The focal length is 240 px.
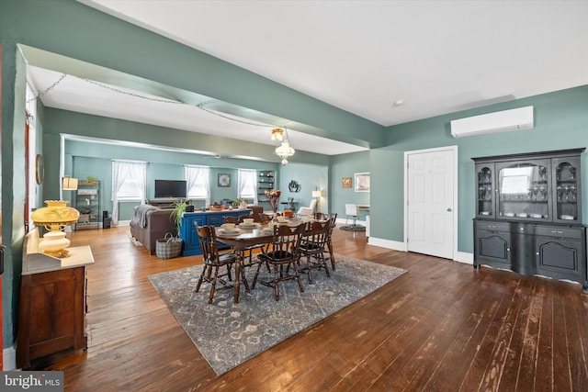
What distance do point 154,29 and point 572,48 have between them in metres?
4.27

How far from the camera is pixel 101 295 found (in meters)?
2.91

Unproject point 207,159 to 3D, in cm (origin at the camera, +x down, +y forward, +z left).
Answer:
(-149, 970, 351)

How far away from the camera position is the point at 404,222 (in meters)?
5.15

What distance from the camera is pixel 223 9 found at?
6.62ft

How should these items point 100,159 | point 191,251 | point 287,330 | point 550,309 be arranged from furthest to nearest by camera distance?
point 100,159
point 191,251
point 550,309
point 287,330

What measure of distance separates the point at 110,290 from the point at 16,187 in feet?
6.01

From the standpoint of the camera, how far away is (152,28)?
7.50 feet

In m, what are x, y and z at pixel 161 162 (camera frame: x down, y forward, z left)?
(-1.26, 8.88, 4.91)

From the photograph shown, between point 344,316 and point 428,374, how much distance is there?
35.3 inches

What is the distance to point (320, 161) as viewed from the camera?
30.9 feet

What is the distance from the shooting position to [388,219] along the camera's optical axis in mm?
5461

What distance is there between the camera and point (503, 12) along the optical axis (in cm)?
204

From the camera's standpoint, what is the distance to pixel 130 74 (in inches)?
86.4

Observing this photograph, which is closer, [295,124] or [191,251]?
[295,124]

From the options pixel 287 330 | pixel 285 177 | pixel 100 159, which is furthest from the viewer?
pixel 285 177

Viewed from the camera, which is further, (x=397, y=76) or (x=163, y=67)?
(x=397, y=76)

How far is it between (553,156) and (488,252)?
1634 mm

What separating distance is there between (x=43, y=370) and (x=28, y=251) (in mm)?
861

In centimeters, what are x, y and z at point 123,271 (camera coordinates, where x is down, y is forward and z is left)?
(119, 378, 268)

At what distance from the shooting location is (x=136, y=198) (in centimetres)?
883

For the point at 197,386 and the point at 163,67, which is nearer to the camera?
the point at 197,386

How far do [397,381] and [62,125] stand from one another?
248 inches
